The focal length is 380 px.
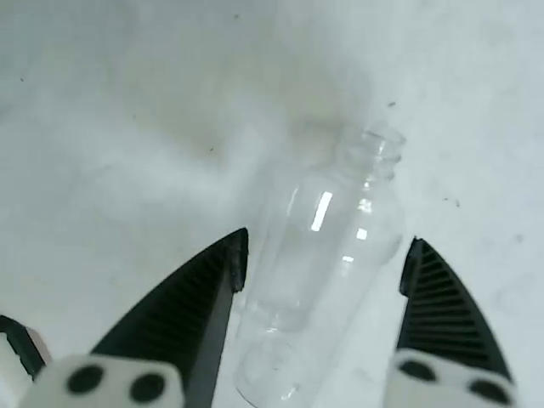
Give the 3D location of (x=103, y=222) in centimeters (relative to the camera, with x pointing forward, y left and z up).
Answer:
(15.6, 7.2, -0.7)

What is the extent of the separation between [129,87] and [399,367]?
0.397ft

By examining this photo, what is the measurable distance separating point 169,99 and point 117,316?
0.103m

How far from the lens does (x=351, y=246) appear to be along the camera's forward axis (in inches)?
6.19

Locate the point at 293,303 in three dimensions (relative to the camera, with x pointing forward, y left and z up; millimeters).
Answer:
(170, -6, -44)

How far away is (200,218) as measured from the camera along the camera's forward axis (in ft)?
0.508

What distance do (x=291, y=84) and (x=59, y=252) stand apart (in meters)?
0.119

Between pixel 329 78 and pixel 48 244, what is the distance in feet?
0.434

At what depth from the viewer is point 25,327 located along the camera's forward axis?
180 mm

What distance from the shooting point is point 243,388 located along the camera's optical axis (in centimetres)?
19.2

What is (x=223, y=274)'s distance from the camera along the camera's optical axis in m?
0.115

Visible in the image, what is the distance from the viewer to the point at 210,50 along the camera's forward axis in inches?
5.09

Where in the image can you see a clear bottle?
[327, 256]

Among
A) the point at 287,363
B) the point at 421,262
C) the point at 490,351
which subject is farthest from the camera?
the point at 287,363

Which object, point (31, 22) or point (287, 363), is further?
point (287, 363)

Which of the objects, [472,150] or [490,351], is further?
[472,150]

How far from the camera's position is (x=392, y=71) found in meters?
0.130

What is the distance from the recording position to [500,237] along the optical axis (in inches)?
6.12
